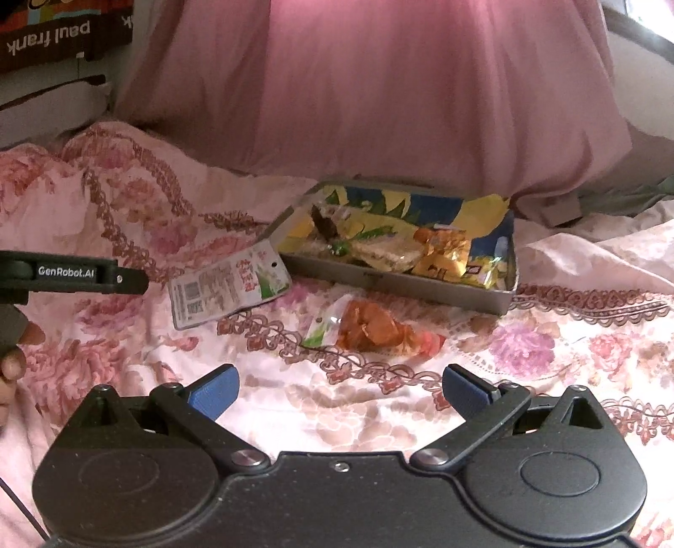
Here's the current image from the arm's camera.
1. How far apart, point to point, are the white snack packet at pixel (x=228, y=287) and the spot at pixel (x=379, y=97)?
57.8 centimetres.
2. Please report the distance between the lens and the white snack packet at pixel (x=228, y=287).
37.9 centimetres.
3. Tell me the distance between the orange snack packet at pixel (x=371, y=327) and the floral bedspread at pixel (x=127, y=211).
52.5 centimetres.
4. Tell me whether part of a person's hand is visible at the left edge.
Yes, at the left edge.
5. Distance from camera: which is greater, the floral bedspread at pixel (x=127, y=211) or the orange snack packet at pixel (x=371, y=327)?
The floral bedspread.
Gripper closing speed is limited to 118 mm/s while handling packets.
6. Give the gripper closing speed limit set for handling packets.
118 mm/s
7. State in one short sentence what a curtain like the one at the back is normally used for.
It is used to cover a window and block light.
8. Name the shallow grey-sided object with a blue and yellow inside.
An open box.
